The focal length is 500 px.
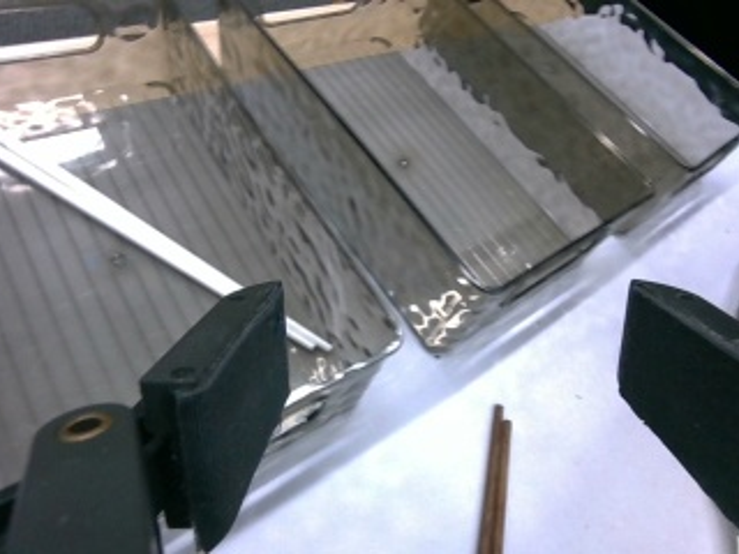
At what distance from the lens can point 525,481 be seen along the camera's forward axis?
0.844 feet

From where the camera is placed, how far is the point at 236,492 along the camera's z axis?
7.8 centimetres

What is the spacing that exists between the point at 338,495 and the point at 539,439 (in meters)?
0.12

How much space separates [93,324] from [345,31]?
282 millimetres

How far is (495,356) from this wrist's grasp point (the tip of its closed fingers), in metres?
0.19

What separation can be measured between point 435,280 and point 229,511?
182 mm

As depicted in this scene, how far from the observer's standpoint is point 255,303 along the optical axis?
0.295 feet

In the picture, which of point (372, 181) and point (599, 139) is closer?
point (372, 181)

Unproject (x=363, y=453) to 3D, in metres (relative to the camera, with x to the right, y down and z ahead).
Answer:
(-0.002, 0.088, 0.249)

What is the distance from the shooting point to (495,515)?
244 mm

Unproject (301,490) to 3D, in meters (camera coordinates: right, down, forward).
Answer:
(-0.031, 0.099, 0.235)

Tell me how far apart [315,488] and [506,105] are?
0.28 m

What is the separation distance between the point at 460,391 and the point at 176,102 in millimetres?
259

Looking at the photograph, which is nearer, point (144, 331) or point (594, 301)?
point (144, 331)

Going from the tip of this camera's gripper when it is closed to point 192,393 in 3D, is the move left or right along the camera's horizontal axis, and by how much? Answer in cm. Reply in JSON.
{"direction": "left", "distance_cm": 4.2}

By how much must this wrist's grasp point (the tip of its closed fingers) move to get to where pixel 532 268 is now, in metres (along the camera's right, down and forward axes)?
(0.057, -0.011, 0.120)

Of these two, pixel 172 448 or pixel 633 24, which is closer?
pixel 172 448

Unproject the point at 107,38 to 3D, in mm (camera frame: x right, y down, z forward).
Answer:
(-153, -140, 307)

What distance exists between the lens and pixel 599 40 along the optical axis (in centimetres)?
45.5

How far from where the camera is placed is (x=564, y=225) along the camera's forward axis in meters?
0.35

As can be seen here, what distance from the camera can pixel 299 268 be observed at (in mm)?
270

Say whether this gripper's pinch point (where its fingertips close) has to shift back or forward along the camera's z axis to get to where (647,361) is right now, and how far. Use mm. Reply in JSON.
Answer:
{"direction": "back", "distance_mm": 26}

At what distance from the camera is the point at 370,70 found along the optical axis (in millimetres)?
405

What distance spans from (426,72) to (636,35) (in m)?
0.20

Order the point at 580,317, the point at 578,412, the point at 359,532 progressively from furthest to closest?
the point at 580,317 > the point at 578,412 > the point at 359,532

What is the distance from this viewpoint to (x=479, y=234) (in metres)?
0.34

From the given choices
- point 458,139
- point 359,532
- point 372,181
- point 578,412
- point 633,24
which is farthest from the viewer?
point 633,24
